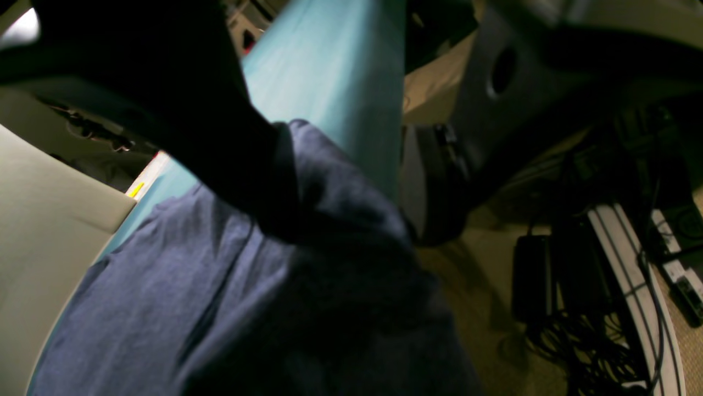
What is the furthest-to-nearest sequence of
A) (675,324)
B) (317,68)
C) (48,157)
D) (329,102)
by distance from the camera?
(48,157)
(675,324)
(317,68)
(329,102)

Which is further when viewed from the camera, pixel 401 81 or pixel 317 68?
pixel 317 68

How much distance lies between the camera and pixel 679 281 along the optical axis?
0.507 metres

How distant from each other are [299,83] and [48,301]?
0.656m

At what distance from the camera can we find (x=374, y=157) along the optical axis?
135mm

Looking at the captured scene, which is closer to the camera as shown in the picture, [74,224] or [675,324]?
[675,324]

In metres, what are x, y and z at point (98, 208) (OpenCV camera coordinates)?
(-0.550, 0.022, 0.648)

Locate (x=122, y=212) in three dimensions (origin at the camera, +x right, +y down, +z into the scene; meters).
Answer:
(-0.524, 0.031, 0.685)

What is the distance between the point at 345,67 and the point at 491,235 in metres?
0.836

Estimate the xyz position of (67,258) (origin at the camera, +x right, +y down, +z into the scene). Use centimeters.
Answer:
(-55.8, 11.9, 58.2)

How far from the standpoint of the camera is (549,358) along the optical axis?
2.045ft

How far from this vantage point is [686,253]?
51.9cm

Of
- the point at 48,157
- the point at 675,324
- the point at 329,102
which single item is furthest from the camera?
the point at 48,157

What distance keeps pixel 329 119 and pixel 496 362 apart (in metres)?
0.771

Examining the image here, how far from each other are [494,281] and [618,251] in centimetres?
27.6

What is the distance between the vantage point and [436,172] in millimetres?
74

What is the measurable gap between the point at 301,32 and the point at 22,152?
0.621 m

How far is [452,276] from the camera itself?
2.921ft

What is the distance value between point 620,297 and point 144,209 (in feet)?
2.939

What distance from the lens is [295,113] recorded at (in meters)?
0.218

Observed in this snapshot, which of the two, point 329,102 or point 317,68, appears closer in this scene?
point 329,102

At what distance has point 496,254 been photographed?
837mm

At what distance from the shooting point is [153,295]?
0.619ft
